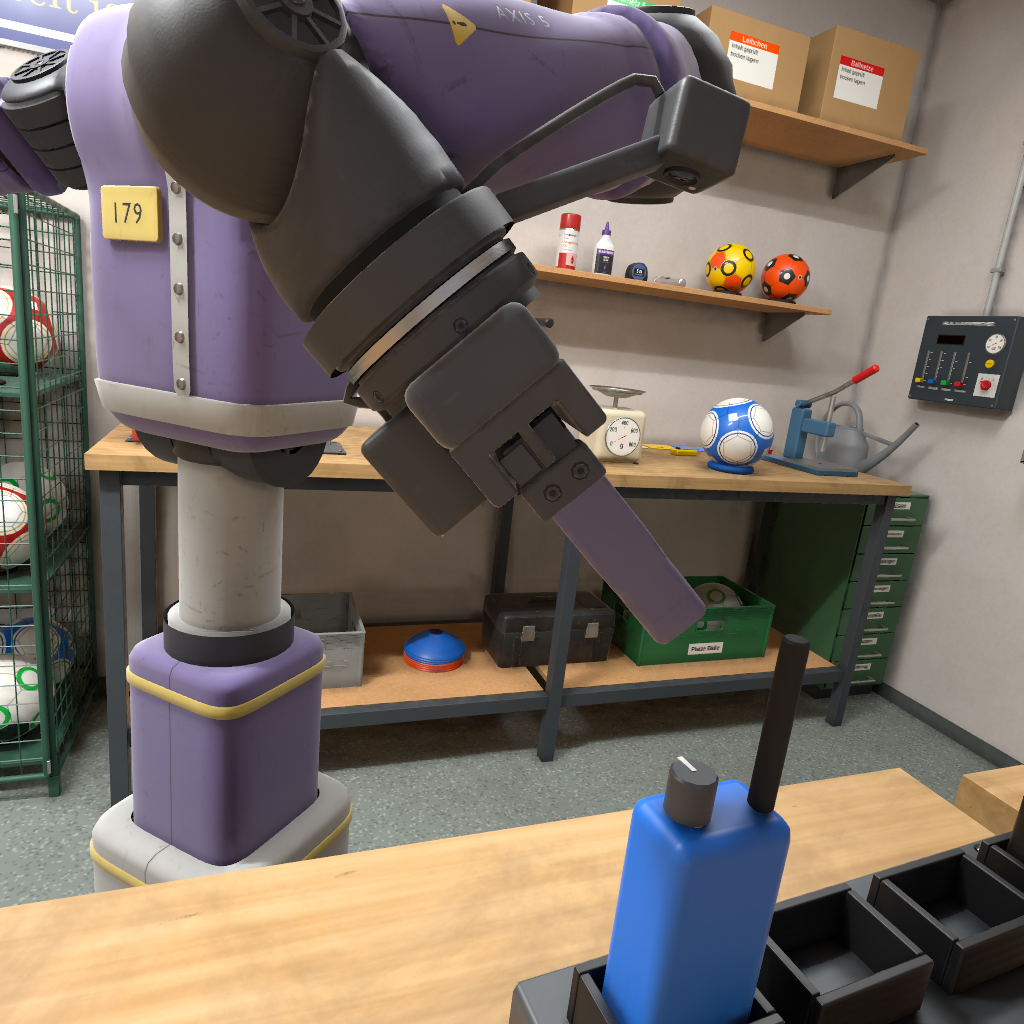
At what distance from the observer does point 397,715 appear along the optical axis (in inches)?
74.79

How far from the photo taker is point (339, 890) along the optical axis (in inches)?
15.86

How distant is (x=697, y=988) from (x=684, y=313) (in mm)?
2539

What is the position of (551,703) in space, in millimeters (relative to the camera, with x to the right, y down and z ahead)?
(117, 566, 2052)

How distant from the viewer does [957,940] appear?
0.33 meters

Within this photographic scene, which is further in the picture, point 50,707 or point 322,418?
point 50,707

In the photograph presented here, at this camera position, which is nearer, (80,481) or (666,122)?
(666,122)

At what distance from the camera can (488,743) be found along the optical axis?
85.32 inches

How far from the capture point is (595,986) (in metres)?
0.28

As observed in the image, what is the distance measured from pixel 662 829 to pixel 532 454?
154mm

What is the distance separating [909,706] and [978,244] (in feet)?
5.60

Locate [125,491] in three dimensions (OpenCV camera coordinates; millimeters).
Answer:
(-1159, -61, 2081)

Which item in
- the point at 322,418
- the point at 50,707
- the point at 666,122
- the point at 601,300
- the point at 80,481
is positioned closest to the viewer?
the point at 666,122

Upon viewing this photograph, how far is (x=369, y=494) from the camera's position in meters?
2.34

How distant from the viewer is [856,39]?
7.161 ft

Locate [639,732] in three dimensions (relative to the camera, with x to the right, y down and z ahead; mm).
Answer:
(427, 738, 2325)

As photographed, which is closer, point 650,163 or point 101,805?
point 650,163

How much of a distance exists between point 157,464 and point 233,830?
41.92 inches

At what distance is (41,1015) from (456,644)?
1.87 meters

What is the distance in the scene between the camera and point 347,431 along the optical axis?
2128 millimetres

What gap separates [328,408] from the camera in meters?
0.61

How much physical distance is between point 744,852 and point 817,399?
239.9cm

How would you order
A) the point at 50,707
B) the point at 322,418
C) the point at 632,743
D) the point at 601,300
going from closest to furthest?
the point at 322,418 → the point at 50,707 → the point at 632,743 → the point at 601,300
